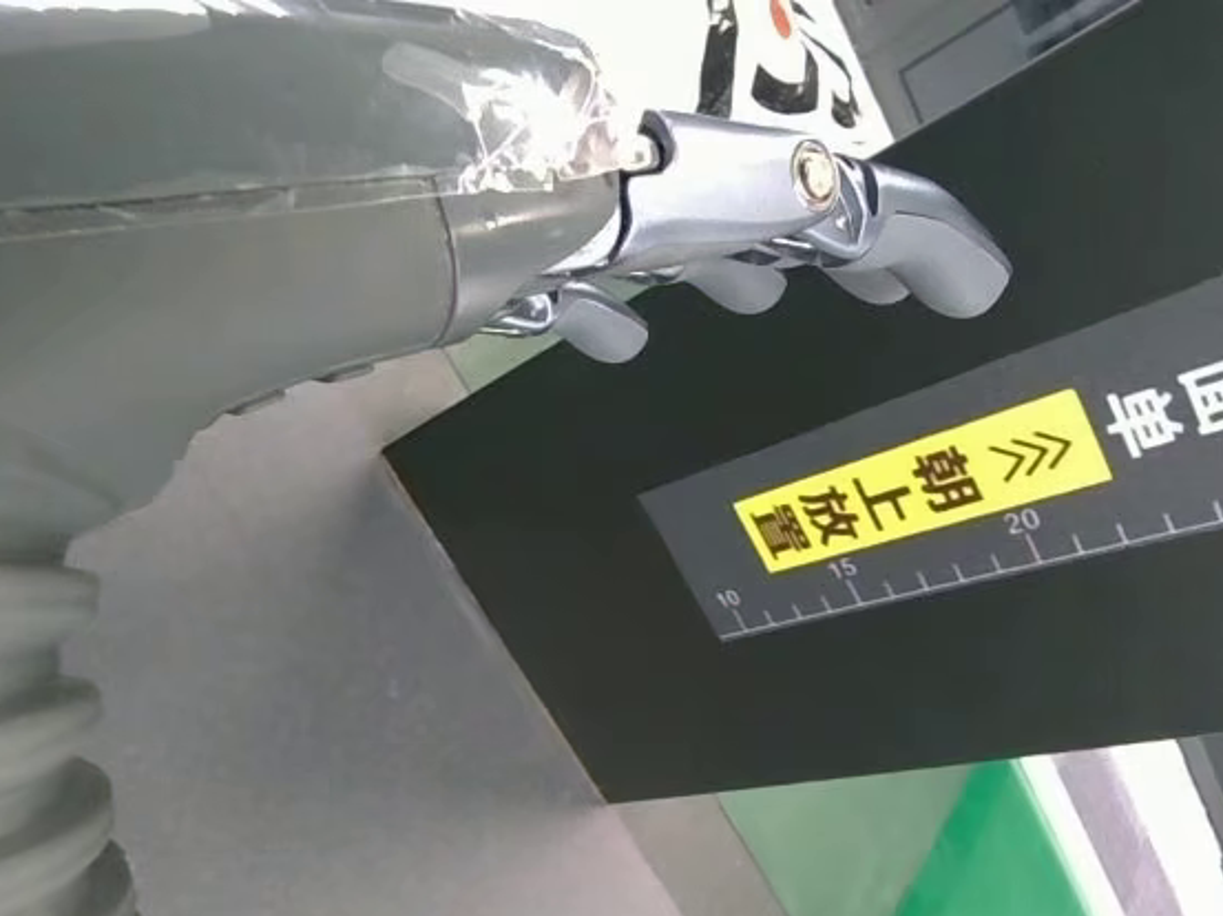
Prompt: What's the yellow label @ 1014,459's width?
Response: 19 mm.

Prompt: Compute the depth of the yellow label @ 1014,459 in camera coordinates.
Response: 181 mm.

